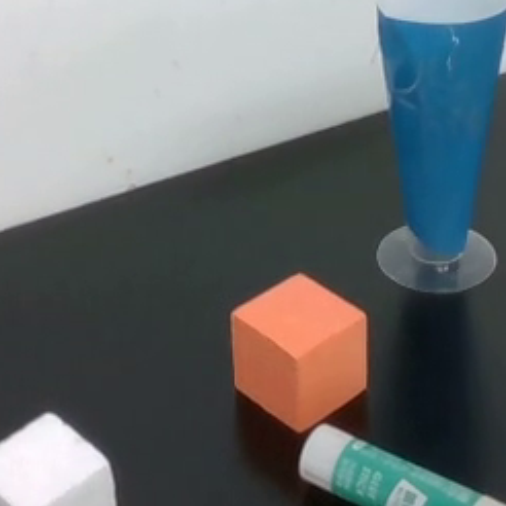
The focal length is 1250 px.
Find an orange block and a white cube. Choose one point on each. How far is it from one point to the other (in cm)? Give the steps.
Orange block: pixel (297, 336), depth ≈ 44.9 cm
White cube: pixel (42, 486), depth ≈ 40.6 cm
Offset across the image ≈ 9.2 cm
Depth offset = 44.9 − 40.6 = 4.3 cm
Straight-line distance = √(offset across the image² + depth offset²) = √(9.2² + 4.3²) = 10.2 cm
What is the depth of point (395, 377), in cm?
48.9
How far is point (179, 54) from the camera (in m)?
0.623
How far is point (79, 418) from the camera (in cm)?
47.5
